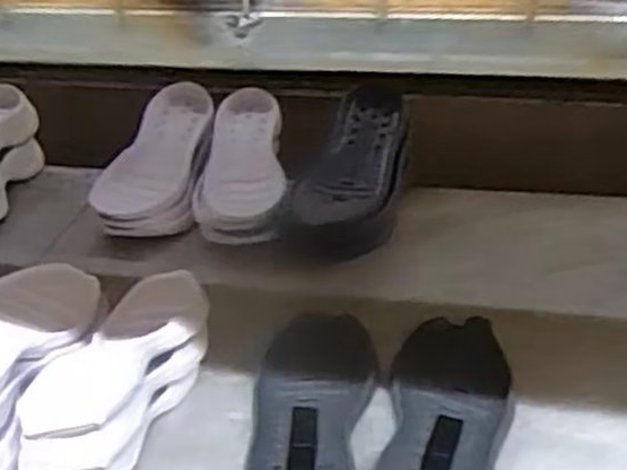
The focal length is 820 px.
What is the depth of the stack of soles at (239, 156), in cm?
105.5
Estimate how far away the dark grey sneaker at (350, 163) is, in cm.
101.6
